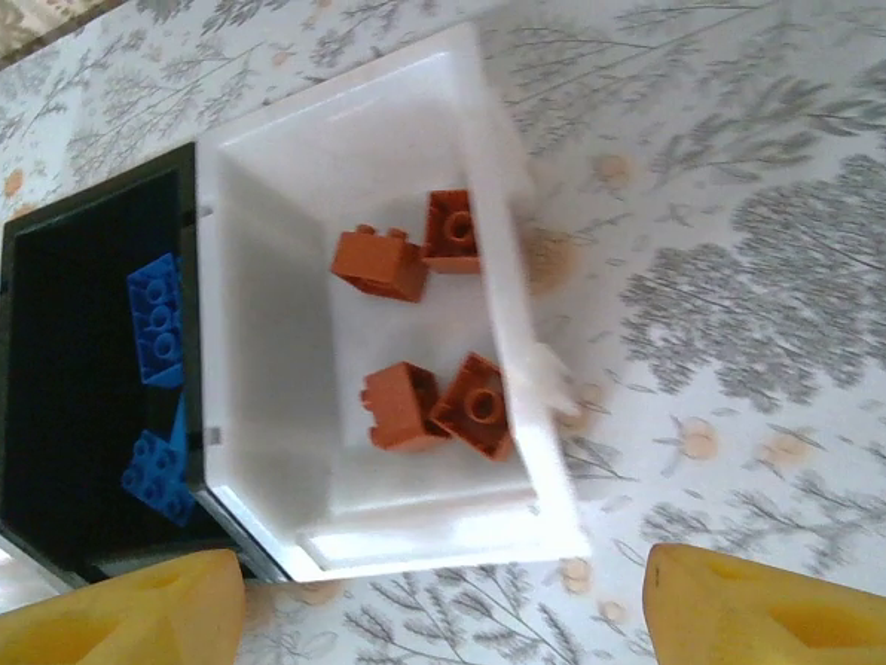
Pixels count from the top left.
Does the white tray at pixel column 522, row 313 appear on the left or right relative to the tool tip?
Going by the photo, right.
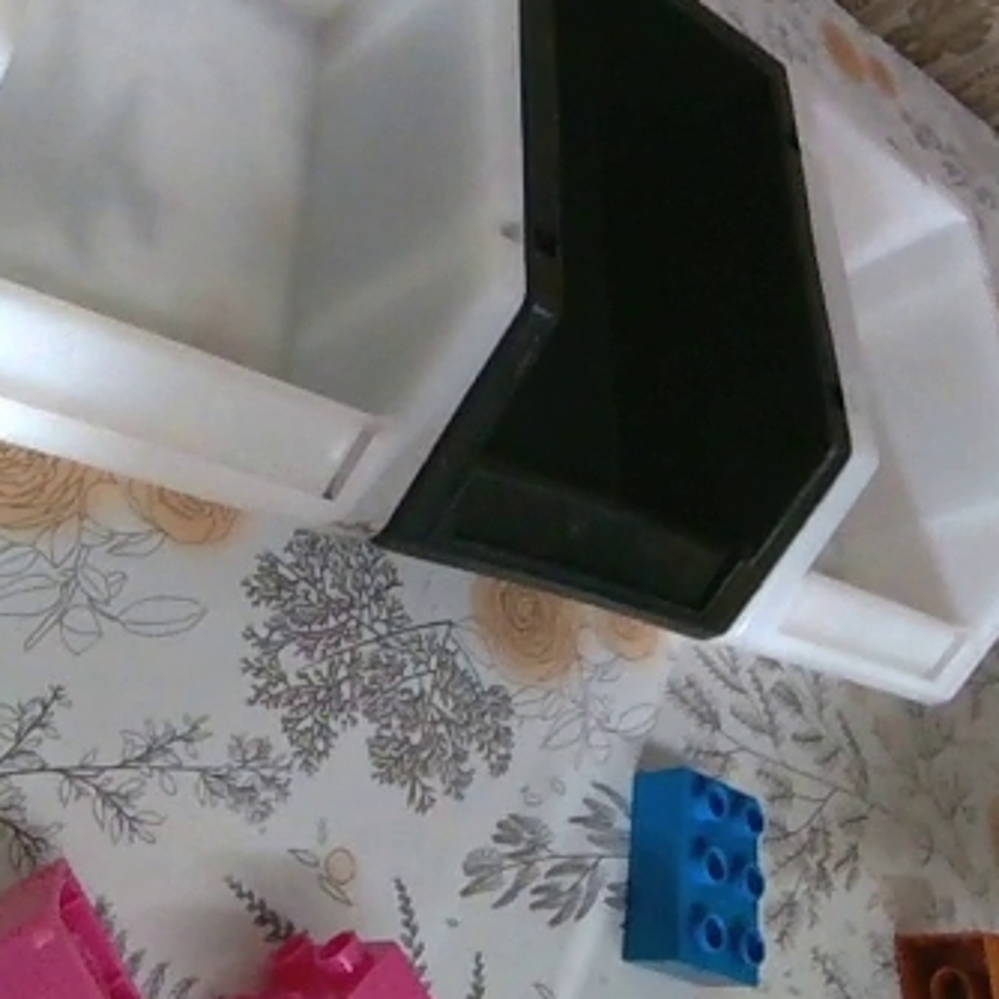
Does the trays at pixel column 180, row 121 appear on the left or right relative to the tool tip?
Going by the photo, left.
